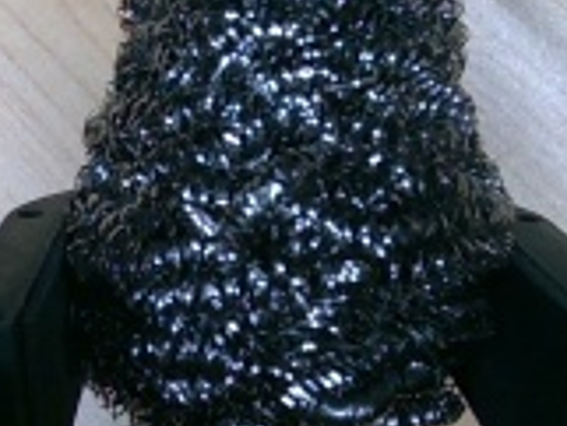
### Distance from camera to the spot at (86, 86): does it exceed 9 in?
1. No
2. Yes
1.

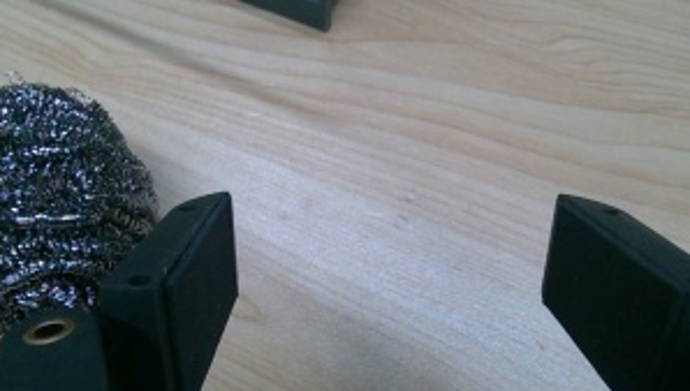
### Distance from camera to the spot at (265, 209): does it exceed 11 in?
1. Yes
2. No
2.

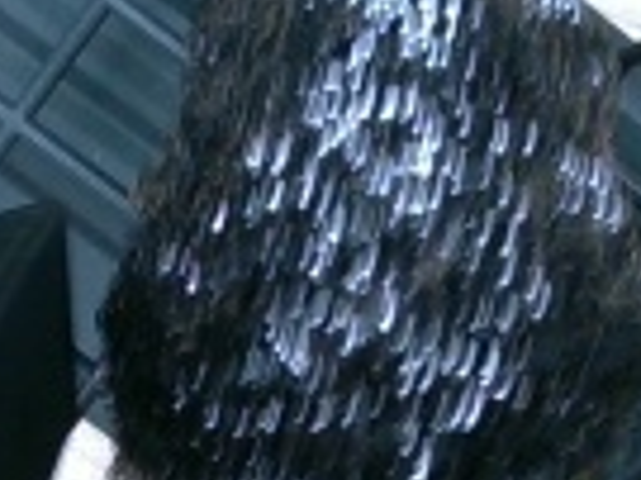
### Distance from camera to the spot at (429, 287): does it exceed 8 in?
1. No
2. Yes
1.

